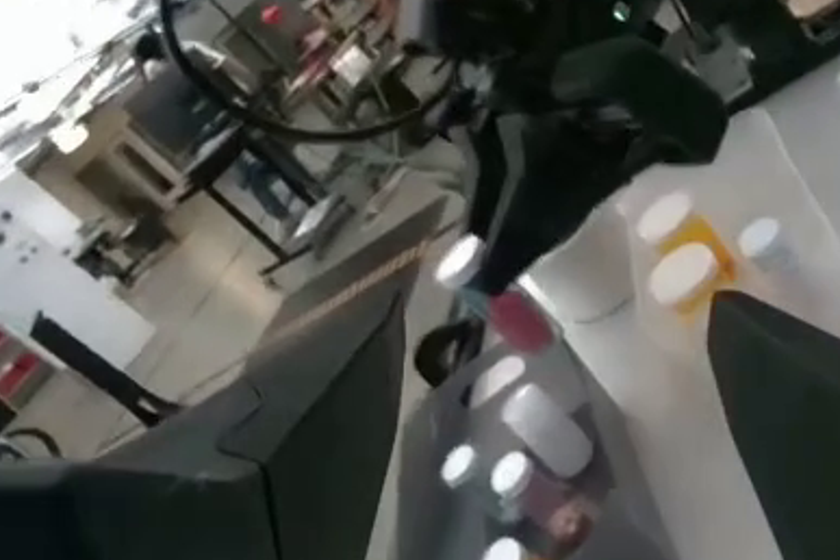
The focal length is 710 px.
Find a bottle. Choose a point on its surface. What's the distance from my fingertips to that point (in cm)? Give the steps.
Where the fingertips would meet: pixel (561, 318), depth ~ 11.0 cm
Bottle: pixel (537, 417), depth ~ 45.7 cm
Forward = object depth - fingertip depth = 45.7 - 11.0 = 34.7 cm
Right of the fingertips ~ 1.6 cm
Down from the fingertips ~ 12.6 cm
Distance = sqrt(forward**2 + right**2 + down**2) = sqrt(34.7**2 + 1.6**2 + 12.6**2) = 37.0 cm
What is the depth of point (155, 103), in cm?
420.3
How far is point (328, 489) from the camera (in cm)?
7.2
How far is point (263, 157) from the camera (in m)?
4.56
